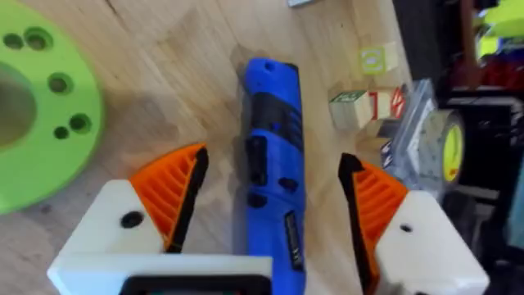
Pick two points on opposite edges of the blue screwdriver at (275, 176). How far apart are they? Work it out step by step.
Physical size ≈ 4.2 cm
Edge pixels: (247, 176), (303, 176)
Apparent size = 303 - 247 = 56 px
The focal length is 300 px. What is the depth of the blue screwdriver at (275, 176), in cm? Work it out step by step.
Distance from the camera = focal length · physical size / apparent size = 300 · 4.2 / 56 = 22.5 cm
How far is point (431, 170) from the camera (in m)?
0.385
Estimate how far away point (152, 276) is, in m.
0.095
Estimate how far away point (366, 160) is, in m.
0.339
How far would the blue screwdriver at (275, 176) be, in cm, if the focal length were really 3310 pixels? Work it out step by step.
Distance from the camera = focal length · physical size / apparent size = 3310 · 4.2 / 56 = 248.2 cm
